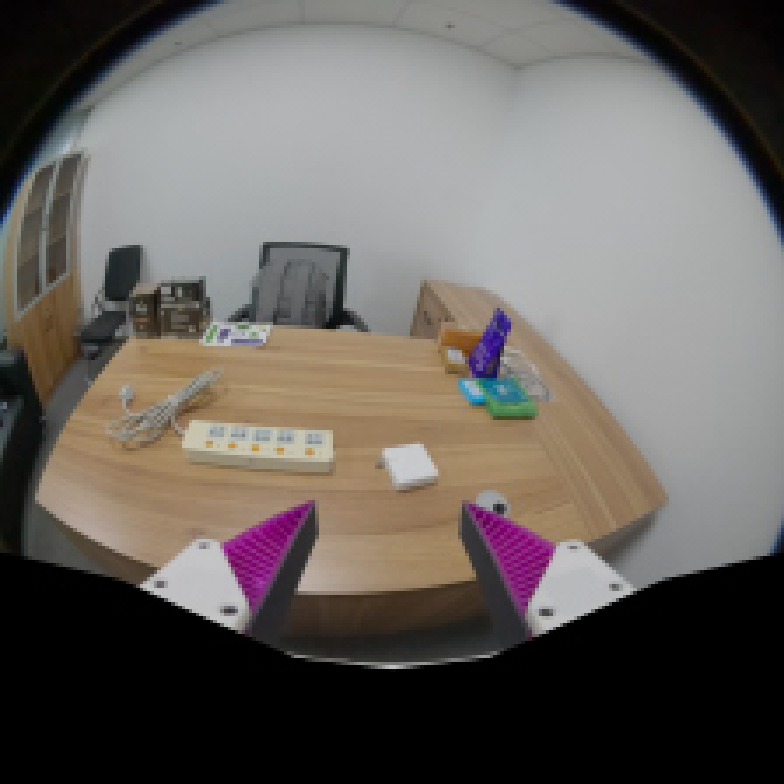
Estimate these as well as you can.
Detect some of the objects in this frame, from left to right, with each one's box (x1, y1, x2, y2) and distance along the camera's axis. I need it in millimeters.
coiled white cable: [105, 368, 224, 444]; 428 mm
brown box: [130, 284, 161, 340]; 591 mm
brown box: [158, 301, 210, 340]; 676 mm
white power strip: [182, 420, 332, 472]; 453 mm
black office chair: [228, 242, 368, 332]; 1179 mm
gray backpack: [252, 259, 332, 329]; 1173 mm
white square box: [382, 444, 438, 490]; 506 mm
brown box: [438, 322, 483, 357]; 909 mm
brown box: [441, 346, 469, 374]; 839 mm
purple snack bag: [469, 308, 511, 378]; 819 mm
gray round object: [476, 490, 511, 518]; 504 mm
green package: [476, 378, 539, 420]; 743 mm

